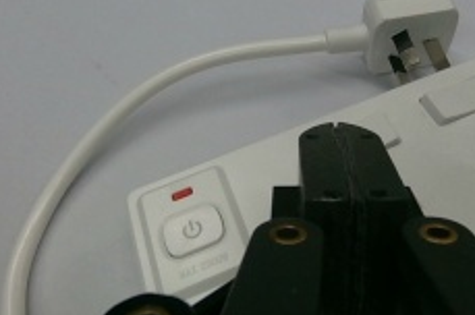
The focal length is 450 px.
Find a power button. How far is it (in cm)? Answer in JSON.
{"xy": [193, 231], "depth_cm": 13.5}
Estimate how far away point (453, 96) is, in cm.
15.8
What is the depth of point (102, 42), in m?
0.23
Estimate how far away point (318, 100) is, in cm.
20.0
